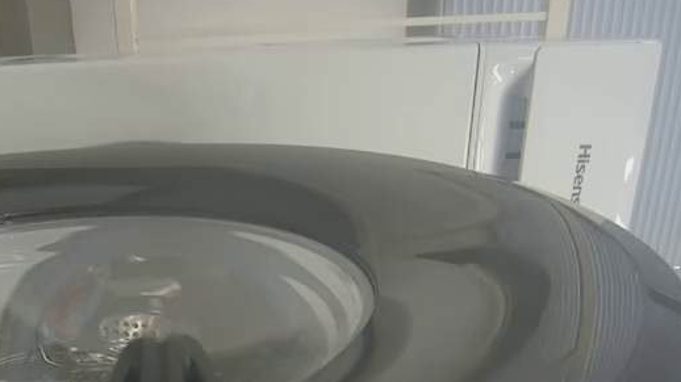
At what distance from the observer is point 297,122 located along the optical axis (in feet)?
1.477

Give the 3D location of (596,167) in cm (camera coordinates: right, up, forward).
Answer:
(15.9, 1.4, 46.0)

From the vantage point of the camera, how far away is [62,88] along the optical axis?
424mm

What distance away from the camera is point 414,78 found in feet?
1.440

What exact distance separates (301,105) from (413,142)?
7.7cm

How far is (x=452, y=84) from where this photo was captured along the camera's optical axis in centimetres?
44.1

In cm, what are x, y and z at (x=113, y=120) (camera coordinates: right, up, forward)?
(-15.7, 5.1, 43.2)

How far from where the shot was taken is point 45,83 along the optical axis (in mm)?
422

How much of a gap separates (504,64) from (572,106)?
5.0 cm

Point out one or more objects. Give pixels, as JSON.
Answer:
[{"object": "washing machine door", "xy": [496, 306]}]

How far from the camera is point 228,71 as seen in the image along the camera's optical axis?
0.439 meters

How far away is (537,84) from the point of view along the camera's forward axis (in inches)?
17.41

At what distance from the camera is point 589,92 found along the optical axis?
1.461 ft
